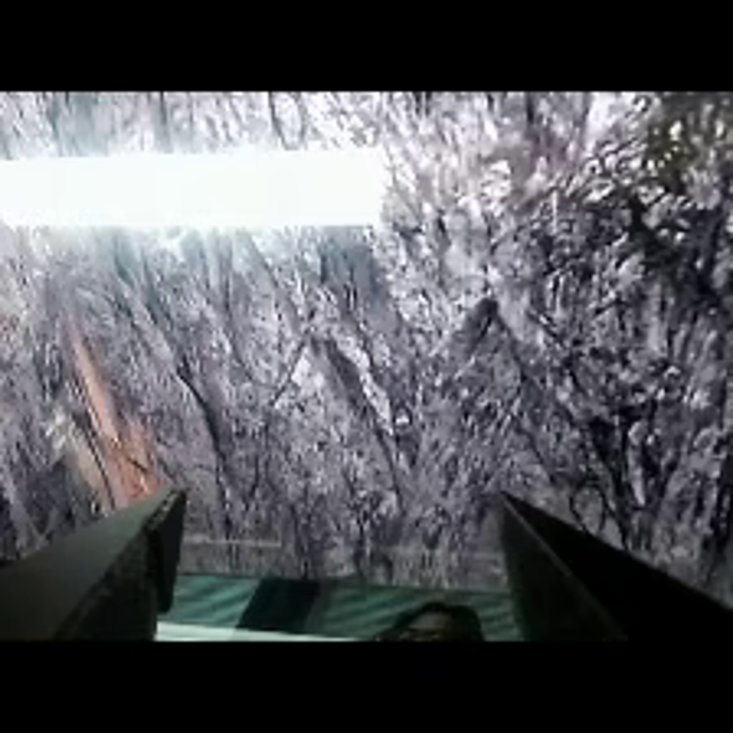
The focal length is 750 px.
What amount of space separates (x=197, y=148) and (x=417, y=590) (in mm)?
250

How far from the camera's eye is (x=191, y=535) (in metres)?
0.43

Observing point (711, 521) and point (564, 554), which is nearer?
point (564, 554)

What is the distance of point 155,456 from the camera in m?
0.41

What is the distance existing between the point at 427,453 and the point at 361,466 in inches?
1.37

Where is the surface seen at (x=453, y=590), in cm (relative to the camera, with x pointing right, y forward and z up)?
(7.2, 40.0, -9.8)

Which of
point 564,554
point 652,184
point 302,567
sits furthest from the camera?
point 302,567

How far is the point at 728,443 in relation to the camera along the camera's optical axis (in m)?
0.33

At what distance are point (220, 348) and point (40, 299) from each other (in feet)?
0.32

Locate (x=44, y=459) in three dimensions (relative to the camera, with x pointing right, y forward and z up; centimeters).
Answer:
(-15.7, 43.1, -3.0)

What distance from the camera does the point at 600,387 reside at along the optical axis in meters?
0.34

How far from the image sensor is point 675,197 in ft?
0.97

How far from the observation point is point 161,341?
379 millimetres

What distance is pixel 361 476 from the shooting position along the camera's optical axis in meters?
0.38

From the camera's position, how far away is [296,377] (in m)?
0.37

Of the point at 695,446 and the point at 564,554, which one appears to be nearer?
the point at 564,554

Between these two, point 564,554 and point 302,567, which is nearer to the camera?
point 564,554

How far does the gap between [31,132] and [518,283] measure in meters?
0.23

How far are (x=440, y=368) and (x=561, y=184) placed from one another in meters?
0.10

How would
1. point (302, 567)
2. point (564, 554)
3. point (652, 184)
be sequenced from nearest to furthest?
1. point (564, 554)
2. point (652, 184)
3. point (302, 567)

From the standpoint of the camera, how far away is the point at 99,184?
0.35 metres

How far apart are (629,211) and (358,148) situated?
0.11 m

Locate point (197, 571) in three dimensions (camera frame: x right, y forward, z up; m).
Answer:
(-0.070, 0.438, -0.096)
